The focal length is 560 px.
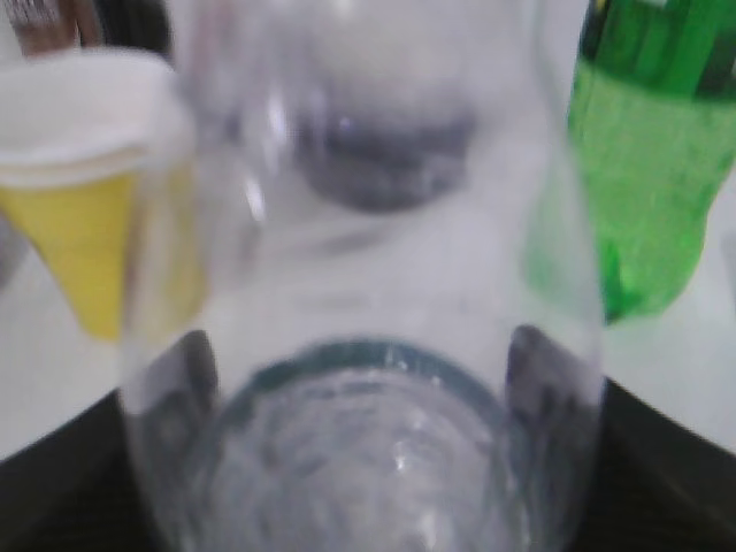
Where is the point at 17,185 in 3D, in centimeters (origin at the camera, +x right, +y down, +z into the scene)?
(-9.5, -1.9, 15.3)

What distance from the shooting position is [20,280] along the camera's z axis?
0.634 ft

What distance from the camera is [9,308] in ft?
0.597

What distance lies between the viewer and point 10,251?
204 mm

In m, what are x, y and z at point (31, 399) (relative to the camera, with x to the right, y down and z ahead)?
(-0.093, 0.040, 0.156)

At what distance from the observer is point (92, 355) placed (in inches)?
6.66

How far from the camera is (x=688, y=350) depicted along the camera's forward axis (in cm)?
16.4

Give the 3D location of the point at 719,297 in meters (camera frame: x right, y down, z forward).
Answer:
(0.110, 0.013, 0.180)

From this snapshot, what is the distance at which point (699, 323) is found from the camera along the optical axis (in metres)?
0.172

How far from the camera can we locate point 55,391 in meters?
0.158

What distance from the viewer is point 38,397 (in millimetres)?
156

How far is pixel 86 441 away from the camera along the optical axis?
0.259 feet
